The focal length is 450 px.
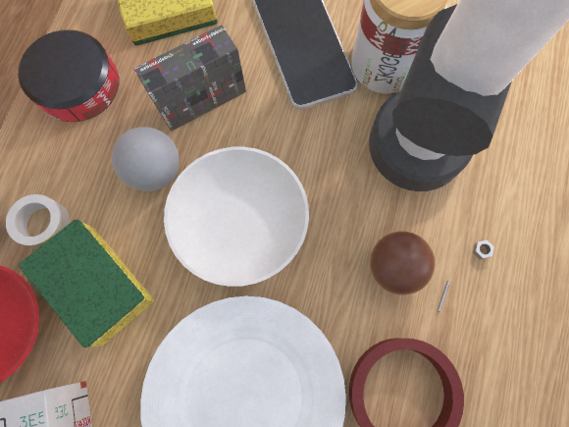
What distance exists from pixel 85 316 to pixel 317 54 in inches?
13.15

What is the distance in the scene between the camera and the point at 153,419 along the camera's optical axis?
0.378 m

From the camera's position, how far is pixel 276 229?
1.402ft

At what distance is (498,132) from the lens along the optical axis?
45.3 centimetres

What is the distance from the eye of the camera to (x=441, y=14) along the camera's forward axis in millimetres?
330

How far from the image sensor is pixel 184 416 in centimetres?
38.4

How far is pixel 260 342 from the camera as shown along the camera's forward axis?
40.0cm

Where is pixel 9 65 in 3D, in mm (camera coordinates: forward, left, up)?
(832, 487, 262)

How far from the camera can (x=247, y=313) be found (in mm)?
400

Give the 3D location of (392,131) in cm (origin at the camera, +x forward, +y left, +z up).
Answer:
(41.7, -10.2, 7.7)

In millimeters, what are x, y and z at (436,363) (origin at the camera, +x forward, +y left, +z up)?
(381, -133, -132)

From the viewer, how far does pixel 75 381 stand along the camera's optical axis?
1.312ft

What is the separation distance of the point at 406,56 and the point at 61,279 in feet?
1.172

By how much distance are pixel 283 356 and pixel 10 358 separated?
0.237 m

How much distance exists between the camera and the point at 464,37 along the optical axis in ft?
0.865

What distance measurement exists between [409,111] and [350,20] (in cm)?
21.6
